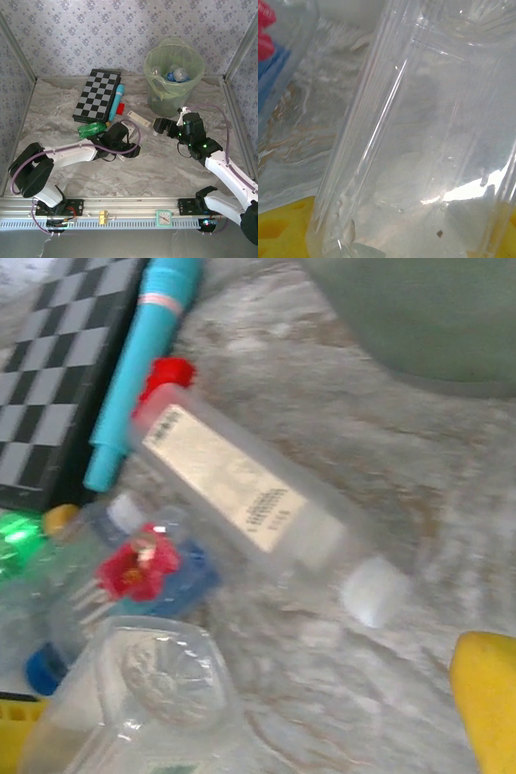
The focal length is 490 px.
Question: Under 300 mm from my fingertips to the labelled bottle at x=243, y=494? Write 1 for yes and 0 for no.
Answer: 1

